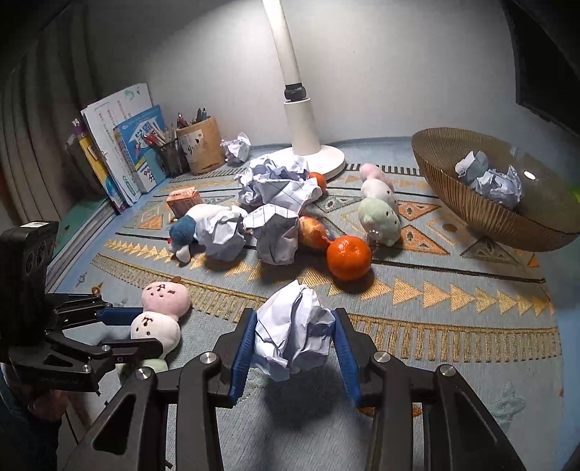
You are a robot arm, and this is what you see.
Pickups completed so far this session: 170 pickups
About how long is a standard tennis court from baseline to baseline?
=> A standard tennis court is about 23.8 metres long.
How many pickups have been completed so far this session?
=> 170 pickups
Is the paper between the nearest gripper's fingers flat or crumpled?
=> Crumpled
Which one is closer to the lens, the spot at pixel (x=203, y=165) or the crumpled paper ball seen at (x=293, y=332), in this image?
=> crumpled paper ball seen at (x=293, y=332)
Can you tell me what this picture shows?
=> A black gripper holds a crumpled piece of paper over a patterned cloth-covered table with more crumpled paper, plush toys, orange fruit and a bowl, while another gripper at the left holds a plush toy.
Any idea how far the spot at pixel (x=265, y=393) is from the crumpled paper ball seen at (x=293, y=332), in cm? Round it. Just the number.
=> 7
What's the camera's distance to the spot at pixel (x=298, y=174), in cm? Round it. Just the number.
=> 23
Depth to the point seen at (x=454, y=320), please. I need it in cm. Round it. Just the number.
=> 13
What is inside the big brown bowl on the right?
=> Some crumpled paper is in the bowl.
